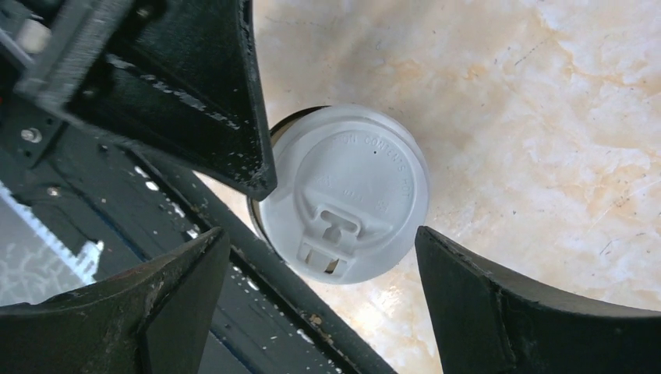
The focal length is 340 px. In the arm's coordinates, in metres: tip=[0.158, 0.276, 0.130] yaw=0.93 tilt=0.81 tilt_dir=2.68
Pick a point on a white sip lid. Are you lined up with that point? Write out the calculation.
White sip lid: at (343, 212)
Where the gripper would land if lowered vertically: (326, 230)
Offset right in the image ≈ 0.008 m
Offset up in the image ≈ 0.009 m
Image right, in the arm's axes = (cos(yaw), sin(yaw)) = (cos(0.93), sin(0.93)) = (0.598, 0.802)
Image up, in the arm's axes = (-sin(yaw), cos(yaw)) = (-0.802, 0.598)
Move = offset right × image right + offset up × image up = 0.008 × (0.598, 0.802) + 0.009 × (-0.802, 0.598) = (-0.002, 0.012) m
Goal = tip + move = (0.158, 0.276) + (-0.002, 0.012) = (0.156, 0.288) m
Distance to move = √((-0.002)² + 0.012²) = 0.012 m
Lined up (within 0.02 m)? 0.012 < 0.02, so yes
